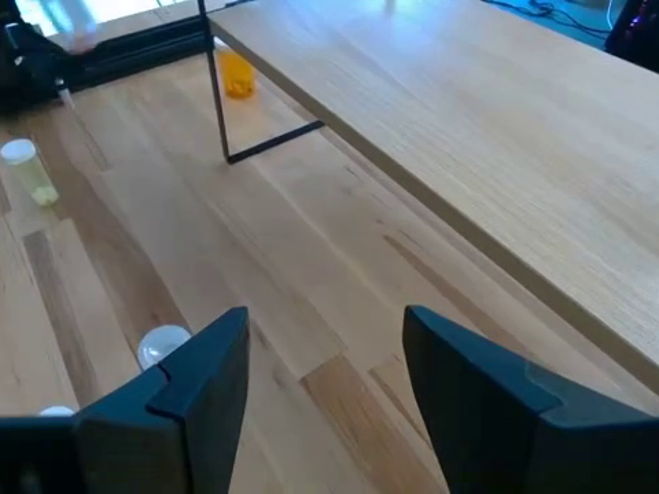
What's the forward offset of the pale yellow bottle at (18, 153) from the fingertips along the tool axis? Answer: about 11.1 in
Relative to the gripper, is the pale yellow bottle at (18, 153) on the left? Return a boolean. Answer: true
